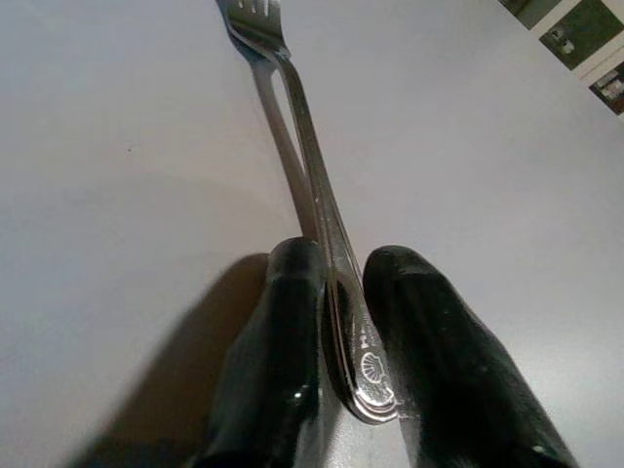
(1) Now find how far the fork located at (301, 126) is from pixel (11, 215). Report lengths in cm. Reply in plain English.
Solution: From pixel (11, 215) to the fork located at (301, 126) it is 8.7 cm.
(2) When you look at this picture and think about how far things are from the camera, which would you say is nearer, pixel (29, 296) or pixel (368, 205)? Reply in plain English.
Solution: Depth-wise, of pixel (29, 296) and pixel (368, 205), the nearer is pixel (29, 296).
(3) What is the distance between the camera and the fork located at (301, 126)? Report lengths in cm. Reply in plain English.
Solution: In camera coordinates, the fork located at (301, 126) has a depth of 13.6 cm.
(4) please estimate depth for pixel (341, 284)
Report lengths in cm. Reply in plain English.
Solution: The image puts pixel (341, 284) at a depth of 10.9 cm.
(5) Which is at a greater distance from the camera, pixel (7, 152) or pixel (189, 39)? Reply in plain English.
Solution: As for pixel (7, 152) and pixel (189, 39), the farther away is pixel (189, 39).
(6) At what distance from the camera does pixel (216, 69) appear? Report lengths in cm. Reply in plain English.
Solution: The image puts pixel (216, 69) at a depth of 13.8 cm.
